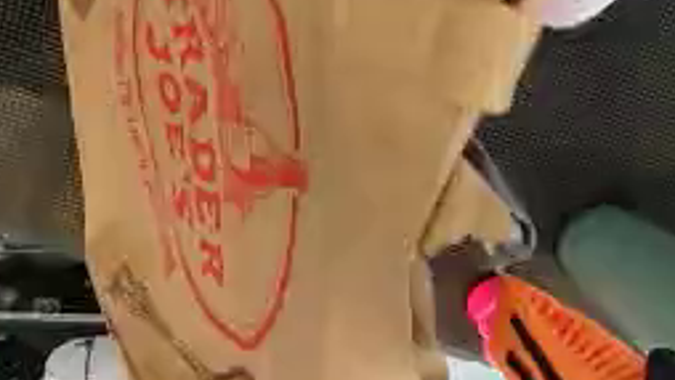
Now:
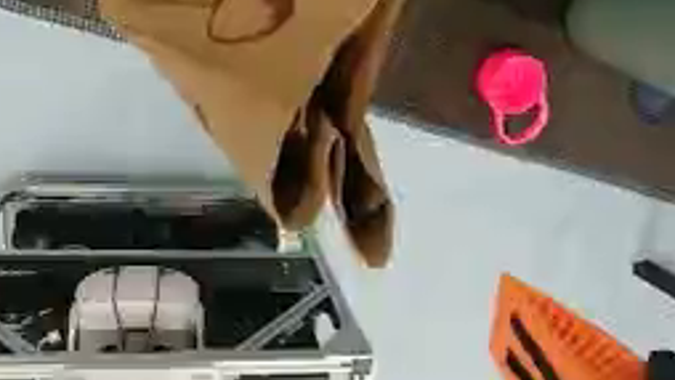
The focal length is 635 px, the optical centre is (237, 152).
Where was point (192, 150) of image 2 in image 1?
hidden
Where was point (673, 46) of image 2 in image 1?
[669, 344]
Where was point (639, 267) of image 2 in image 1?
hidden
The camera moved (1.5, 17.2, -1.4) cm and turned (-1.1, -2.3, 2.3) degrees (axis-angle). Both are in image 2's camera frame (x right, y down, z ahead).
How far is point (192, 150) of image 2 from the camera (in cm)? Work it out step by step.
In image 1: hidden, so can't triangulate
Depth ~ 122.8 cm
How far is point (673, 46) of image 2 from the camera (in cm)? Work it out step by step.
In image 1: (669, 344)
Lens distortion: small
Corrected for the turn = (669, 344) rotated by (1.1, 2.3, -2.3) degrees = (712, 318)
Parallax in y = 318 - 46 = 272 px
Pixels from centre = 318 - 152 = 166 px
Depth = (focal length * move down - pixels from centre * move ahead) / parallax = (635 * 17.2 - 166 * (-1.4)) / 272 = (10922 - (-232.4)) / 272 = 11154.4 / 272 = 41.0 cm
